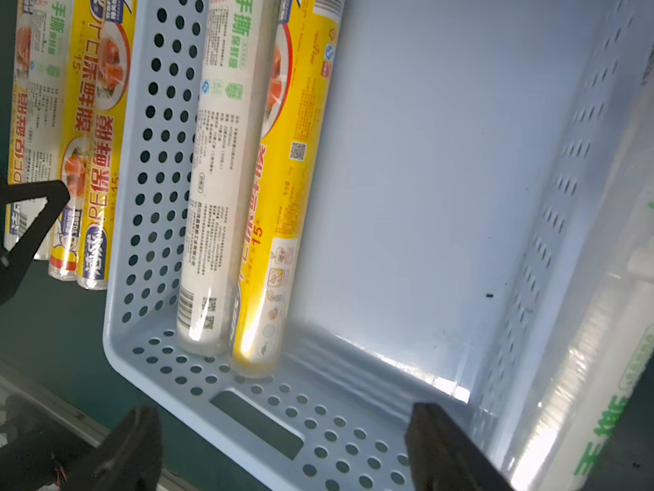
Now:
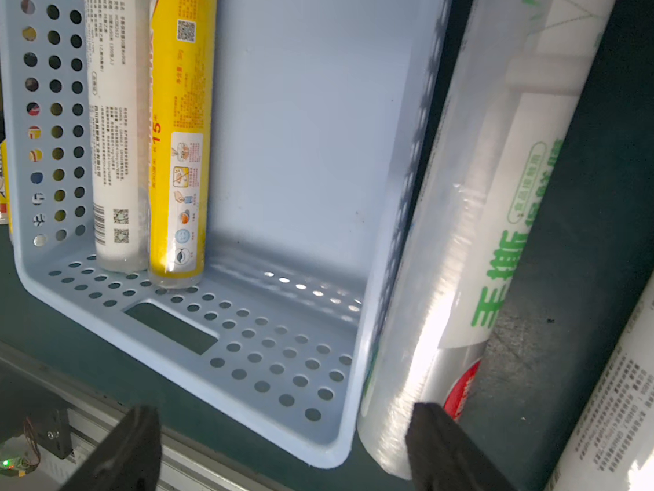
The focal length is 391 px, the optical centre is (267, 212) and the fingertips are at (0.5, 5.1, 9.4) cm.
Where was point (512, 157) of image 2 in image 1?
[627, 334]
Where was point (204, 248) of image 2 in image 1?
[283, 340]
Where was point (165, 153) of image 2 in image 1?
[263, 255]
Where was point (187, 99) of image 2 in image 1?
[291, 210]
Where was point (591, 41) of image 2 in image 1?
out of view
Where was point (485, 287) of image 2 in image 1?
[590, 442]
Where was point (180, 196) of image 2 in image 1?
[272, 295]
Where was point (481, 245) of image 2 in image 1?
[589, 405]
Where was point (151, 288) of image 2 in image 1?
[230, 374]
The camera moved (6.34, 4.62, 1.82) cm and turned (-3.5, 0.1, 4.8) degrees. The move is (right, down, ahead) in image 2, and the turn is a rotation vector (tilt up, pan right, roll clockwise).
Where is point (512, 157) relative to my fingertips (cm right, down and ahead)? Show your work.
In image 1: (627, 334)
Lens distortion: small, but non-square pixels can throw off triangulation
Depth ≈ 15.7 cm
Right of the camera = (x - centre x) × depth / focal length = (512 - 267) × 15.7 / 391 = 9.8 cm
Down from the camera = (y - centre y) × depth / focal length = (157 - 212) × 15.7 / 391 = -2.2 cm
Offset = (right, down, depth) - fingertips = (9.8, -2.2, 15.7) - (0.5, 5.1, 9.4) = (9.3, -7.3, 6.3) cm
Is that point where the fingertips would close? no
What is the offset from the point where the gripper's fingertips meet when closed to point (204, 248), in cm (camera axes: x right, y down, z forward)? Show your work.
In image 1: (283, 340)
Lens distortion: small
With the camera's turn undone = (283, 340) rotated by (3.5, -0.1, -4.8) degrees = (292, 312)
Shift in x = 292 - 204 = 88 px
Pixels from centre = 292 - 267 = 25 px
Depth = (focal length × move right - pixels from centre × move ahead) / shift = (391 × 6.34 - 25 × 1.82) / 88 = (2478.94 - 45.5) / 88 = 2433.44 / 88 = 27.7 cm
Right of the camera ≈ -4.5 cm
Down from the camera ≈ 2.4 cm
Offset = (right, down, depth) - fingertips = (-4.5, 2.4, 27.7) - (0.5, 5.1, 9.4) = (-5.0, -2.7, 18.3) cm
Is that point where the fingertips would close? no
